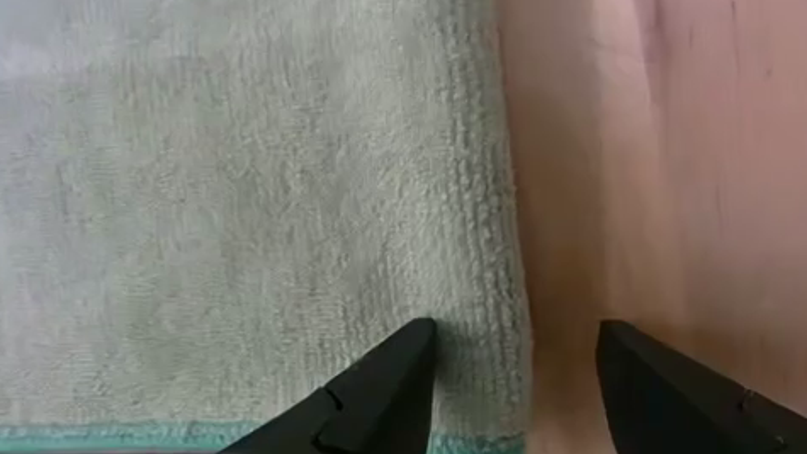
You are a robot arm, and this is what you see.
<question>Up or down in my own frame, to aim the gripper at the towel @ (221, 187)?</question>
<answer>up</answer>
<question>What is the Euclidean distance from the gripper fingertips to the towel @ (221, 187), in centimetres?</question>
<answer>7.4</answer>
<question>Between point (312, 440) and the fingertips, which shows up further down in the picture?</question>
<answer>point (312, 440)</answer>
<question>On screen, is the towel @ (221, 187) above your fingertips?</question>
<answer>yes</answer>
